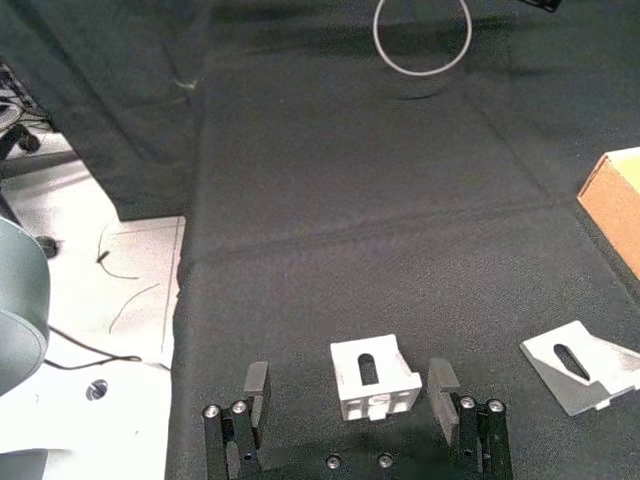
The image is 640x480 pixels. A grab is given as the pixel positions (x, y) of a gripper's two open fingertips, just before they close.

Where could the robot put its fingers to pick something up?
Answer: [[370, 369], [382, 434]]

